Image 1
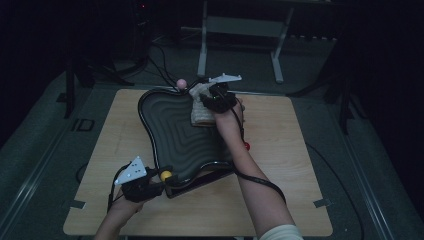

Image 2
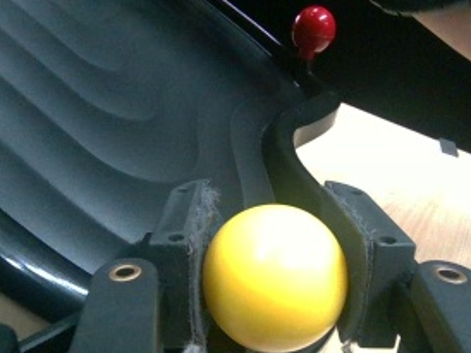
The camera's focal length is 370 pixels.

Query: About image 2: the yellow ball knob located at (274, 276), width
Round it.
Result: 1 in.
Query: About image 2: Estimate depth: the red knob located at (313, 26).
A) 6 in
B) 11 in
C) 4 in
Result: B
